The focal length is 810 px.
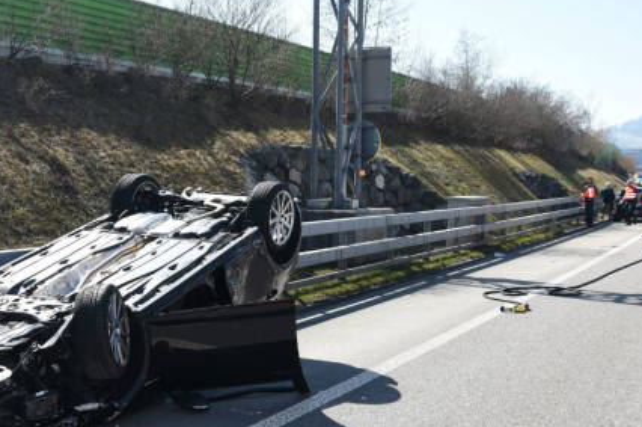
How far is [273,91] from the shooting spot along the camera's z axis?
24.5 meters

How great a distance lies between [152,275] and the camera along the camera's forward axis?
5897 millimetres

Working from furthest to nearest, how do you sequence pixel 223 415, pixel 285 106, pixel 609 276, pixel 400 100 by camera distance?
pixel 400 100 > pixel 285 106 > pixel 609 276 > pixel 223 415

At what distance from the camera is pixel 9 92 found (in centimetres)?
1549

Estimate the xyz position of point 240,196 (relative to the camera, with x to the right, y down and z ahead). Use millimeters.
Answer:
(-751, -153, 7608)

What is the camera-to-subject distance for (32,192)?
13.1m

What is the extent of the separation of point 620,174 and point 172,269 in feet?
242

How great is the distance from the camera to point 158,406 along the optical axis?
19.0 feet

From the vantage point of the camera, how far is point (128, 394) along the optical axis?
17.1 ft

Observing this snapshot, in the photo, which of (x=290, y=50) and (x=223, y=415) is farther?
(x=290, y=50)

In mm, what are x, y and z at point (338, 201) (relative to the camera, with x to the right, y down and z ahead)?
(337, -231, 15795)

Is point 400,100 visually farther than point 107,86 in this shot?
Yes

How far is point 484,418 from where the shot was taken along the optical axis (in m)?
5.38

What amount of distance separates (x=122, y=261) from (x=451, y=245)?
39.8 ft

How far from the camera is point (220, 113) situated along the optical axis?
2144cm

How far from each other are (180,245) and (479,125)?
117 ft

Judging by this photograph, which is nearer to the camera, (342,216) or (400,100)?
(342,216)

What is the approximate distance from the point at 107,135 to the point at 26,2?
3.67m

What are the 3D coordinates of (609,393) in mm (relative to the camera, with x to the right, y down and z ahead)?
(2166, 1345, 6044)

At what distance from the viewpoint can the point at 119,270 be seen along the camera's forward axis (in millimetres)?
5987

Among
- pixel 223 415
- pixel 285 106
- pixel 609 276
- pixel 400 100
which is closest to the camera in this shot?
pixel 223 415

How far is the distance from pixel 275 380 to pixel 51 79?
1304cm

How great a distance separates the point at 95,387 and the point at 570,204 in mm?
26330
